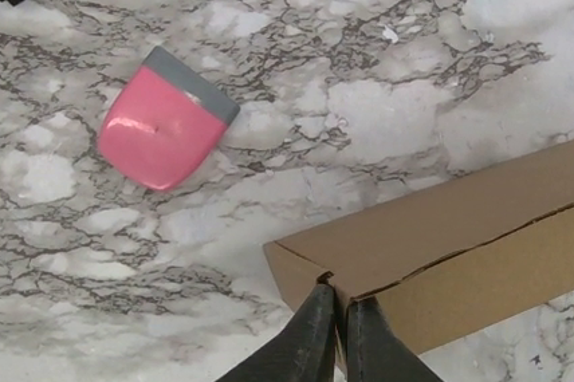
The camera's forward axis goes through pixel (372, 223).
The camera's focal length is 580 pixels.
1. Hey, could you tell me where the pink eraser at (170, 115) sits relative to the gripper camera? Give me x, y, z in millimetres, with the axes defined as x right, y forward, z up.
(-83, 241, 45)
